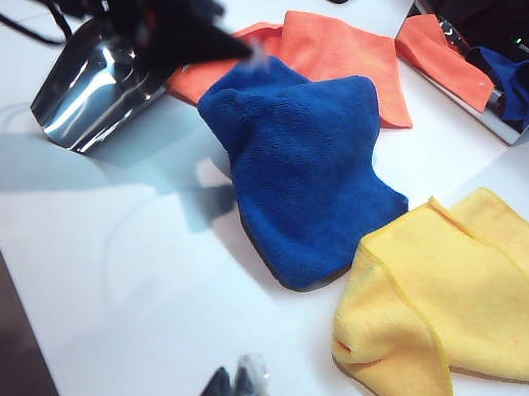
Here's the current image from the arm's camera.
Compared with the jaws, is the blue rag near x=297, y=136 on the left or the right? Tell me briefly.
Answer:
Right, I think.
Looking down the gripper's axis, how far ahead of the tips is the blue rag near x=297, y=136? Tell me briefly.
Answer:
Roughly 28.4 cm.
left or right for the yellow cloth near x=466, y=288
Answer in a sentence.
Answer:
I'd say right.
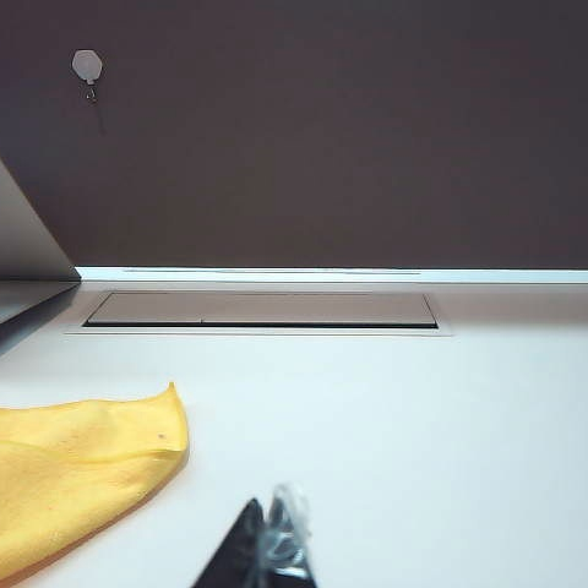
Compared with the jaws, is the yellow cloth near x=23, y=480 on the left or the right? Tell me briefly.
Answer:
Left, I think.
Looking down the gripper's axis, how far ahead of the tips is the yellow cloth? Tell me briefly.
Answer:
Roughly 16.0 cm.
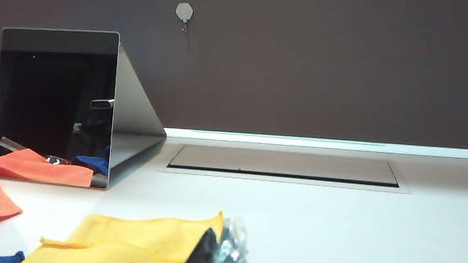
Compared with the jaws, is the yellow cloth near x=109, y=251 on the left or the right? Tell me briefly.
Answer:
Left, I think.
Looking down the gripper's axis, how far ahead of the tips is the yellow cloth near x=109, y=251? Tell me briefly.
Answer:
Roughly 16.4 cm.
